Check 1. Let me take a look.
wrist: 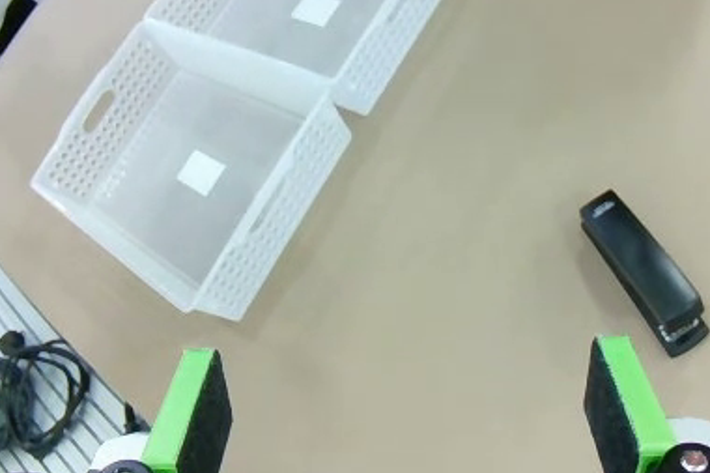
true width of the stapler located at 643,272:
3.4 centimetres.
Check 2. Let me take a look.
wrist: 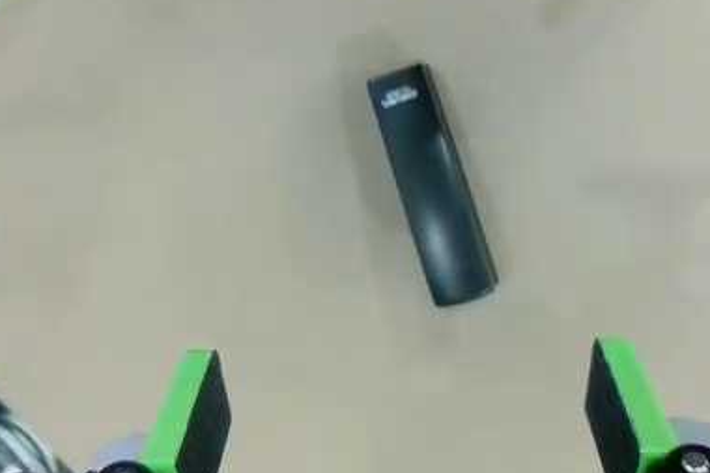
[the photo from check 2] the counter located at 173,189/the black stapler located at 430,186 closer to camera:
The black stapler.
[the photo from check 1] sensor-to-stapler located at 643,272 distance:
40.3 centimetres.
